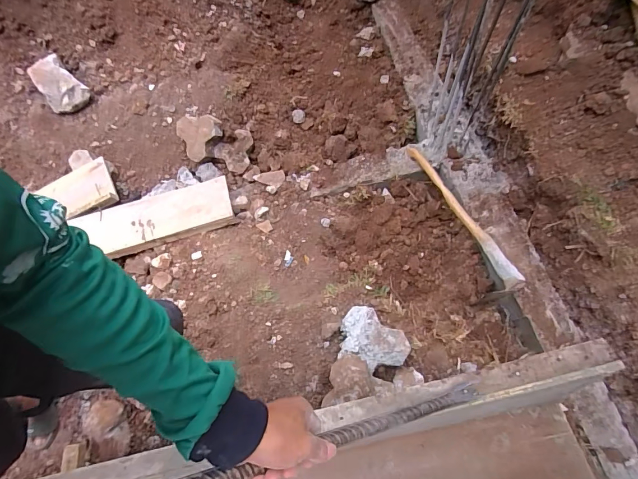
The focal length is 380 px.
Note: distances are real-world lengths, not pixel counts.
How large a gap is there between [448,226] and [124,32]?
175.7 cm

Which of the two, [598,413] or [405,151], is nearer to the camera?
[598,413]

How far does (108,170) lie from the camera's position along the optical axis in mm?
1708

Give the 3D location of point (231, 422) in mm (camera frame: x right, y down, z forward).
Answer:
(-75, 158, 327)

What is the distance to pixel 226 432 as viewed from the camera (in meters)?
0.33

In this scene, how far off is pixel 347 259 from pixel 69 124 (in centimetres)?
142.8

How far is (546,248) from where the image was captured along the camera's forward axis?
1.43 meters

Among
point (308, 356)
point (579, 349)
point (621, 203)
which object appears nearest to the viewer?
point (579, 349)

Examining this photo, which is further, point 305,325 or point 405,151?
point 405,151

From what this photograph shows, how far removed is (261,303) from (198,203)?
1.742 ft

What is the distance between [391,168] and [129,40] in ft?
4.55

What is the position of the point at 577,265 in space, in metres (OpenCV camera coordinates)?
(0.911, 0.092, 1.339)

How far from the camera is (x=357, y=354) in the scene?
103.3 cm

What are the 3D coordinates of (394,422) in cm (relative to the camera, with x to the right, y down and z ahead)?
(9.9, 23.7, 49.3)

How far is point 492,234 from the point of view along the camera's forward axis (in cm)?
147.7

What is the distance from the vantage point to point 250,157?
1790 millimetres

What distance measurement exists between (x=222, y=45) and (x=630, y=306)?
194.7cm

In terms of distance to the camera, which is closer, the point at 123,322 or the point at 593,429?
the point at 123,322

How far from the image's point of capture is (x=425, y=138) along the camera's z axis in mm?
1683

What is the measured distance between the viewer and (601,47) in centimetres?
134.4

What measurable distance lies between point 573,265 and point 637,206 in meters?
0.26

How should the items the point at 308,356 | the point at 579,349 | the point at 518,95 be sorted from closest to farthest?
1. the point at 579,349
2. the point at 308,356
3. the point at 518,95

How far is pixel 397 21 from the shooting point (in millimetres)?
2018
